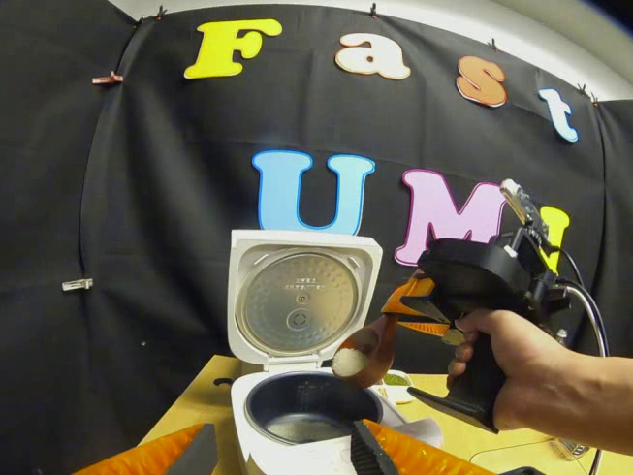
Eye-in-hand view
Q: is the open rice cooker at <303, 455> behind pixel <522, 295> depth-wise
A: Yes
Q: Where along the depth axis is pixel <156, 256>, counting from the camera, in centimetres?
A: 80cm or so.
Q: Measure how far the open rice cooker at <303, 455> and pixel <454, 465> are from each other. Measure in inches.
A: That's roughly 10in.
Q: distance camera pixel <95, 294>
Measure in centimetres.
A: That's 73cm.
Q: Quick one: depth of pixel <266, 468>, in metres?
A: Around 0.23m.
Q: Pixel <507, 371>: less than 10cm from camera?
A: No
